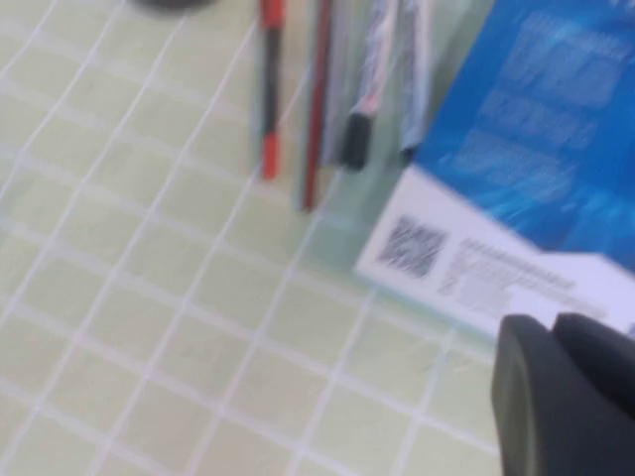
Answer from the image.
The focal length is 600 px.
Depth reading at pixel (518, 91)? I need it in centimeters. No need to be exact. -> 33 cm
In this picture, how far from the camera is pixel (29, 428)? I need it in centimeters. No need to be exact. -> 32 cm
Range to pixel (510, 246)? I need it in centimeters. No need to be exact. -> 31 cm
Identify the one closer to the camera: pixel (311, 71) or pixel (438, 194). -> Pixel (438, 194)
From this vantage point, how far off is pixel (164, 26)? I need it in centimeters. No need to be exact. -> 40 cm
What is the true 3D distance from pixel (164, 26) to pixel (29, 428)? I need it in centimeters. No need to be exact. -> 26 cm
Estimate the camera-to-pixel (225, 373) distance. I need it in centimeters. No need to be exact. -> 32 cm
